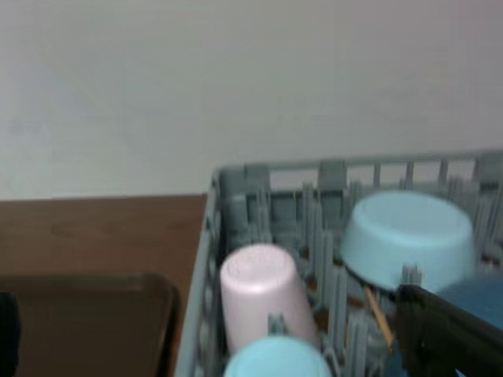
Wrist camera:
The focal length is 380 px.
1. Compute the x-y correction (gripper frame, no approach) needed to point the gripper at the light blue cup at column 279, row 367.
Right 4 cm and down 10 cm.
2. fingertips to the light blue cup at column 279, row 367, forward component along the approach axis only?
7 cm.
